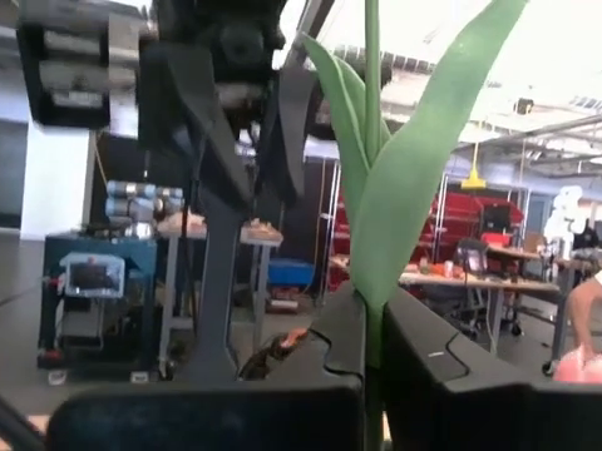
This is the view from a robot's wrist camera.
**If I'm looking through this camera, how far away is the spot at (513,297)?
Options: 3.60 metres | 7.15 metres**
3.60 metres

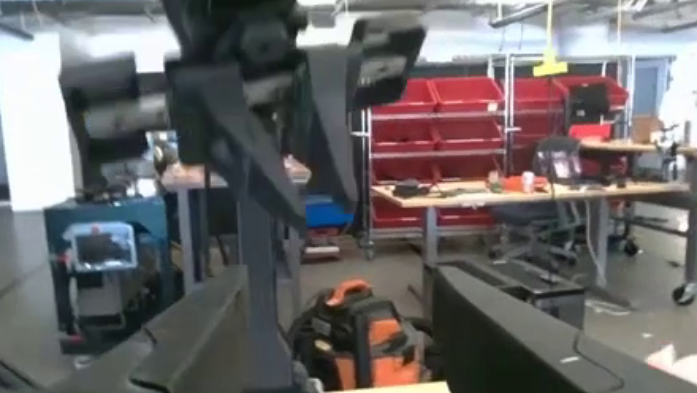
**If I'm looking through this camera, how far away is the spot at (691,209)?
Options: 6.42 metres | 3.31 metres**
3.31 metres

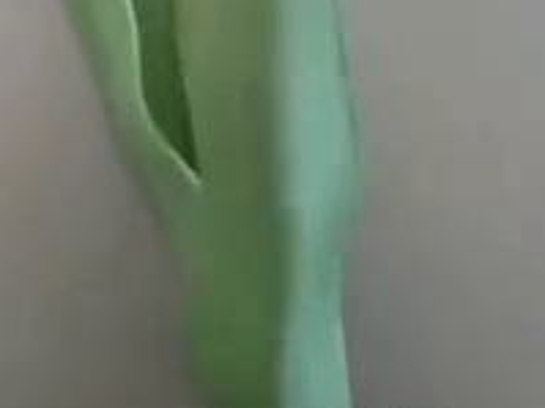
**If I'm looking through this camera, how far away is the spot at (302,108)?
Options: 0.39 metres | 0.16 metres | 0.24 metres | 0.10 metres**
0.10 metres

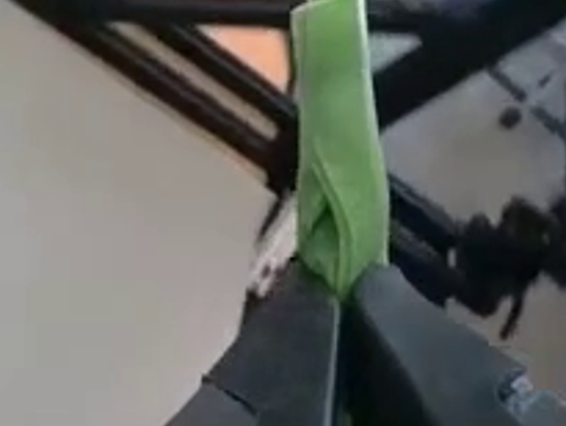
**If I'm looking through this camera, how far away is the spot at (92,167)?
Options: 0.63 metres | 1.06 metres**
0.63 metres

